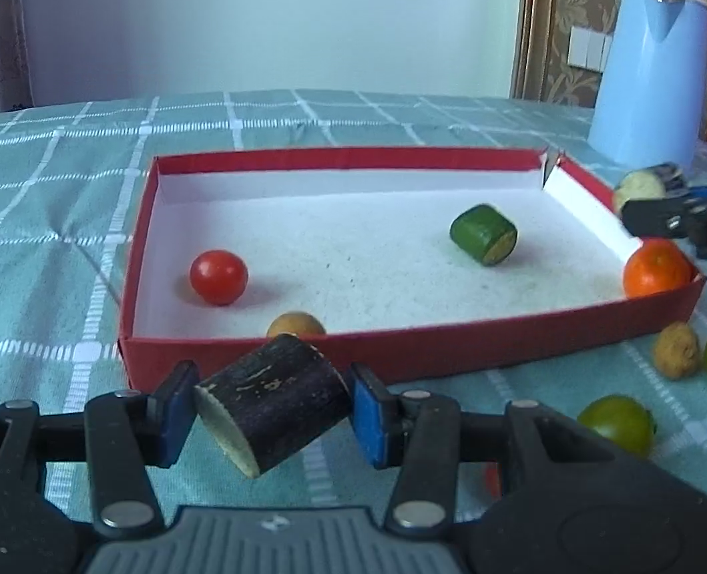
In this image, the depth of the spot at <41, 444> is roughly 8 cm.
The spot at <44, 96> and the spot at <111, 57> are 23 cm apart.
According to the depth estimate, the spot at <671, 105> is 47 cm from the camera.
